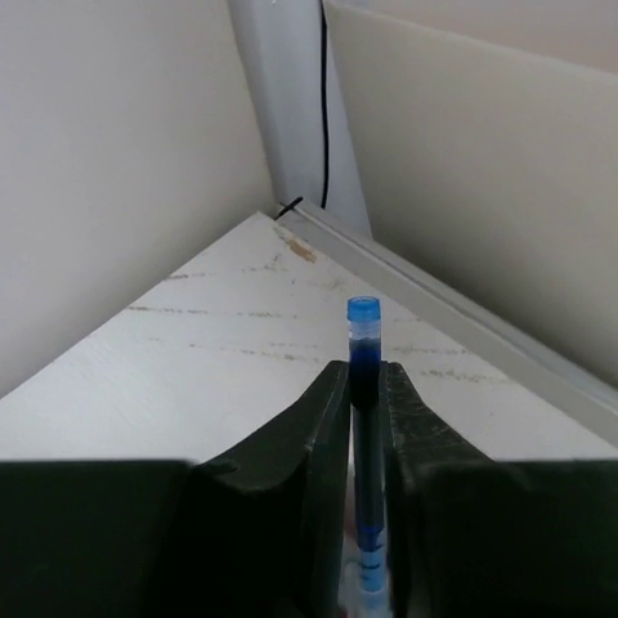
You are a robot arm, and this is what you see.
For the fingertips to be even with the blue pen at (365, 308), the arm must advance 1.1cm.
